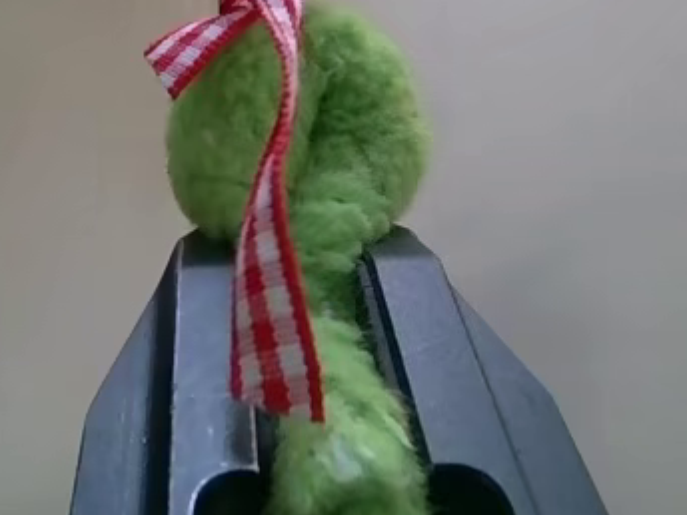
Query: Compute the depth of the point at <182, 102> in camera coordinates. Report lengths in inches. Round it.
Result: 3 in
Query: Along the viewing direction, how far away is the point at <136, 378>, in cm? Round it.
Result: 7 cm
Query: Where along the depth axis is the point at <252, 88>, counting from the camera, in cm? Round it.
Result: 8 cm
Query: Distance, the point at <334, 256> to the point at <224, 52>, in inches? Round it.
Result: 1 in
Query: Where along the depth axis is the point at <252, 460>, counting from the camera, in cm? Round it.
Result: 6 cm
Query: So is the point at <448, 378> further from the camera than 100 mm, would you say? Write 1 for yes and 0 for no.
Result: 0
